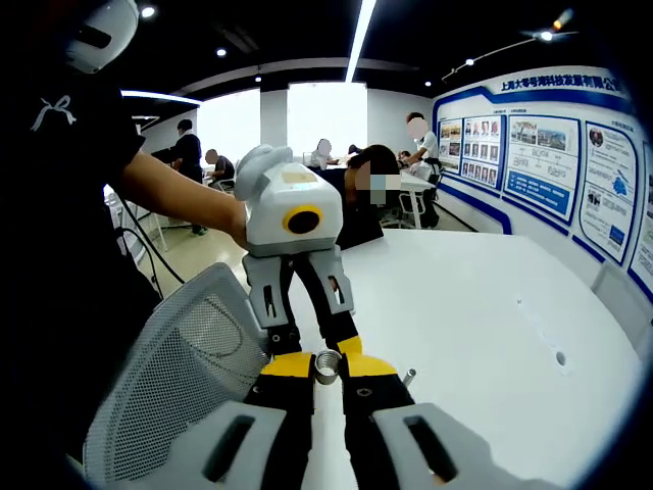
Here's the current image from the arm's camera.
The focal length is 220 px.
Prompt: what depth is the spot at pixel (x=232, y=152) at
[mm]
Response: 4112 mm

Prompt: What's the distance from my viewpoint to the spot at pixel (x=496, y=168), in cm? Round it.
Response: 211 cm

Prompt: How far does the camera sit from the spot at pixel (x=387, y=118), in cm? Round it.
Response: 378 cm

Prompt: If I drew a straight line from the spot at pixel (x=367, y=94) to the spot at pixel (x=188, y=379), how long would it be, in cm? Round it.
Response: 492 cm

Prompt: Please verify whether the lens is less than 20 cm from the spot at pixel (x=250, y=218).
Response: yes

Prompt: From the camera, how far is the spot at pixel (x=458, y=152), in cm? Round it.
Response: 300 cm

